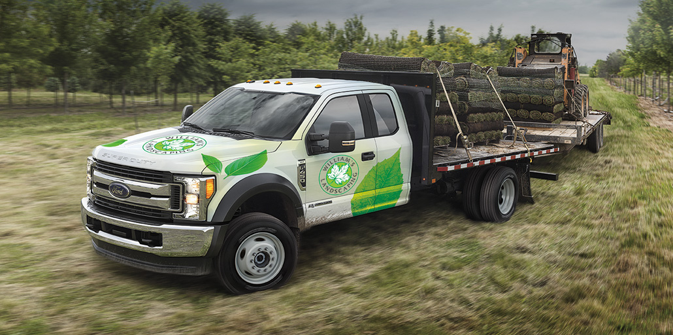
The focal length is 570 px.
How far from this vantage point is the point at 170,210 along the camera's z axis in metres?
4.88

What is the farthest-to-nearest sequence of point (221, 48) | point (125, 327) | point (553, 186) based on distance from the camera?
point (221, 48)
point (553, 186)
point (125, 327)

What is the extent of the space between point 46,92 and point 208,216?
4980cm

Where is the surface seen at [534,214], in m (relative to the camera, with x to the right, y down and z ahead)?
(2.96, 0.70, 8.46)

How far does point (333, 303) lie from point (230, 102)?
8.74ft

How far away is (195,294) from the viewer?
5254 mm

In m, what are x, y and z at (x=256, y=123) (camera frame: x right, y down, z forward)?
(-0.83, -0.46, 5.86)

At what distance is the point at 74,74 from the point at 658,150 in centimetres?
2620

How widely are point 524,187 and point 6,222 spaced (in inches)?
292

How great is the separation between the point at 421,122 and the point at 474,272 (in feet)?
6.06

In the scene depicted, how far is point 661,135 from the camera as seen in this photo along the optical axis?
60.5ft

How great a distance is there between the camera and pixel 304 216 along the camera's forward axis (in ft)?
18.4

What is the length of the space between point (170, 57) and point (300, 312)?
2722cm

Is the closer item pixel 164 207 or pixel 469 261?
pixel 164 207

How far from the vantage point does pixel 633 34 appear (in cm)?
3011

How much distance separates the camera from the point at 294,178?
5484 mm

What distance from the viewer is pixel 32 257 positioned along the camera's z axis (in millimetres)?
6051

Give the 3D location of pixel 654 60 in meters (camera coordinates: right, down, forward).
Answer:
(16.03, -5.39, 28.50)

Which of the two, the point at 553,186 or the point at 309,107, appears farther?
the point at 553,186

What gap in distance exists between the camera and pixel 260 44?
37312 millimetres

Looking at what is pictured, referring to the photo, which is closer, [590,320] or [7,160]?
[590,320]

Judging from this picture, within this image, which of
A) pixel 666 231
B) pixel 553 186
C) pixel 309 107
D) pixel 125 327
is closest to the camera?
pixel 125 327

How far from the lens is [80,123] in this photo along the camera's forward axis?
23.2m
